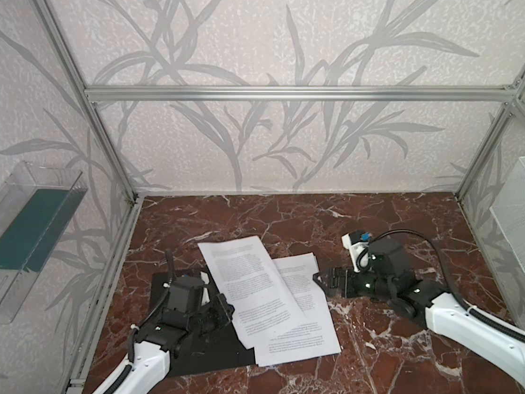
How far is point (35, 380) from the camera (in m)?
0.804
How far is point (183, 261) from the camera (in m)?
1.060
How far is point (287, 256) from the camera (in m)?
1.083
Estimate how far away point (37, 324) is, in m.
0.813
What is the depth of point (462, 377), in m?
0.850
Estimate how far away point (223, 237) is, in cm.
111.9
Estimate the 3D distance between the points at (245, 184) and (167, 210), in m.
0.287
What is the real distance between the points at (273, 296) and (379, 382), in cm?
33.9
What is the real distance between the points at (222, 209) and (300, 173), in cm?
30.2
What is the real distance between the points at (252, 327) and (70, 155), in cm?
67.3
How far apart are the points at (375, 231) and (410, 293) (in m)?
0.534
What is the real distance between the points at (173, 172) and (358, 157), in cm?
63.9
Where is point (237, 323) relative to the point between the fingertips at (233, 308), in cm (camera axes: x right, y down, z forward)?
1.0, 3.2, -1.8
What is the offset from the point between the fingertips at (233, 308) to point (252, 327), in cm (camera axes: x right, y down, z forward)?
4.6, 5.1, 0.9
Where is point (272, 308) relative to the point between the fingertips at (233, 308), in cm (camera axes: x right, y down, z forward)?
9.4, 1.7, 6.9
